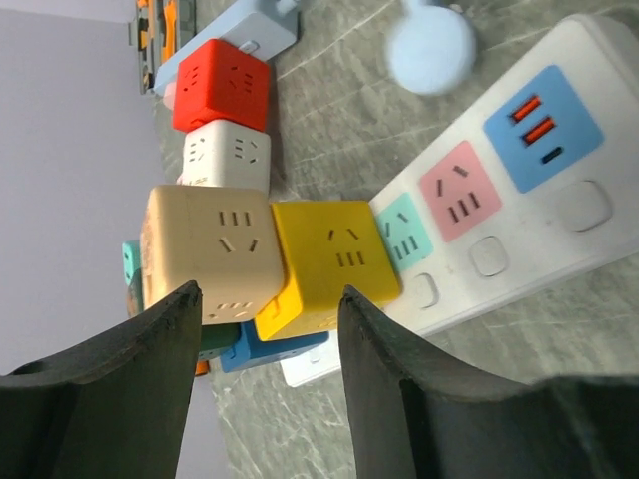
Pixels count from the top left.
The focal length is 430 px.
Question: To crop this photo so the beige cube socket near 211,249 stays in but the yellow cube socket near 329,259 is cut off, which side should I trim from, right or left? Answer in JSON.
Answer: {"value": "right"}

Question: False or true: from the camera, it is false that the beige cube socket near 211,249 is right of the yellow cube socket near 329,259? Answer in JSON.
Answer: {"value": "true"}

